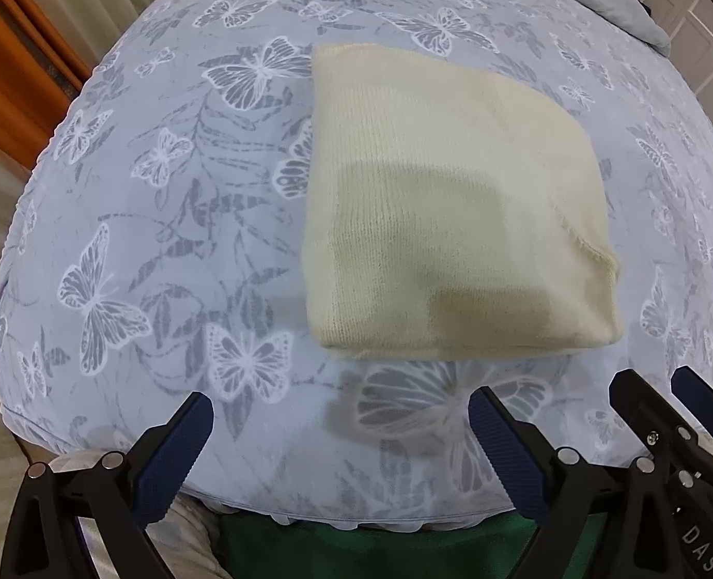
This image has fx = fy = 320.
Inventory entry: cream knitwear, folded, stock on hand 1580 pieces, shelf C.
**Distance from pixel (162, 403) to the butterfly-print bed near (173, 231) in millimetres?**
140

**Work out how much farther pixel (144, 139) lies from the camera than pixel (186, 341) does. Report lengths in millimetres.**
41

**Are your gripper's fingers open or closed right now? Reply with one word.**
Open

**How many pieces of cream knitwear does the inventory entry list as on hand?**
1580 pieces

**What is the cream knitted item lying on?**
It is lying on a pale blue-grey fabric surface printed with butterflies and leaves.

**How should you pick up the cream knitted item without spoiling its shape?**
Grip gently, lift slowly, keep it level

